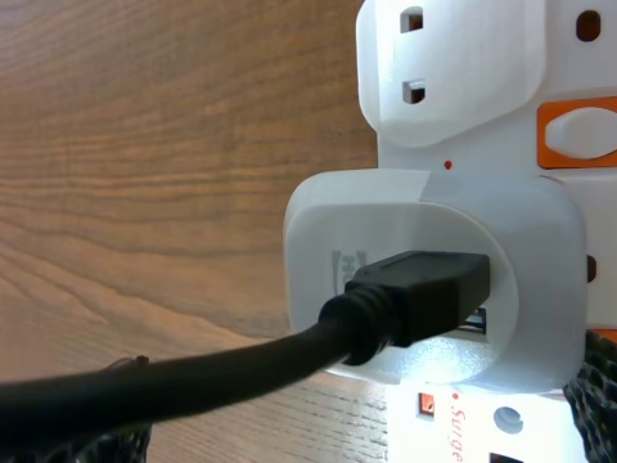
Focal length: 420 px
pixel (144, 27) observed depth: 0.21 m
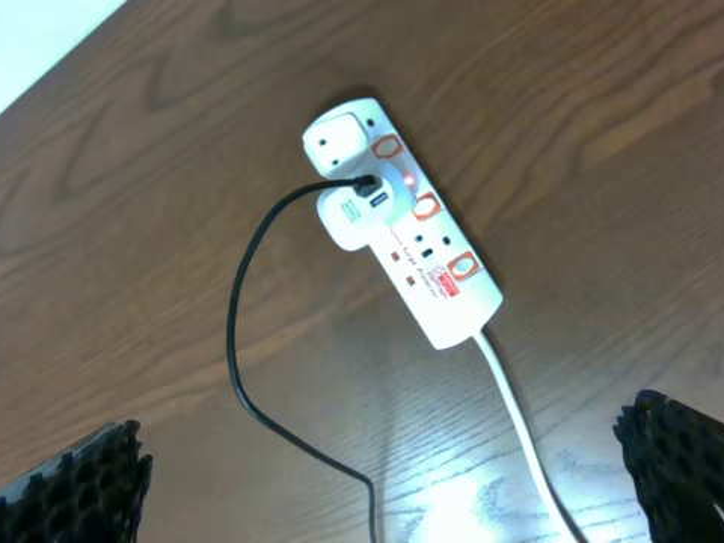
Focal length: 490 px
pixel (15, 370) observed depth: 0.51 m
